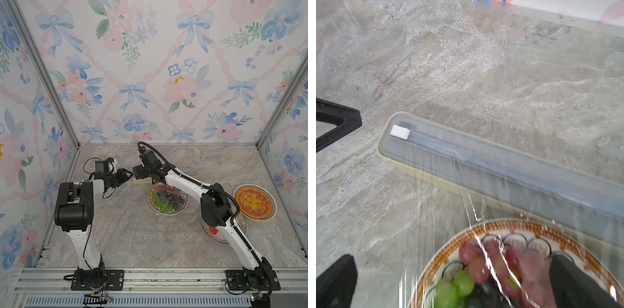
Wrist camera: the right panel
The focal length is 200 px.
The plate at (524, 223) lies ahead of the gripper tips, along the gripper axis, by 3.6 inches.
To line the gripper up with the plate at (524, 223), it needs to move 2.7 inches to the right.
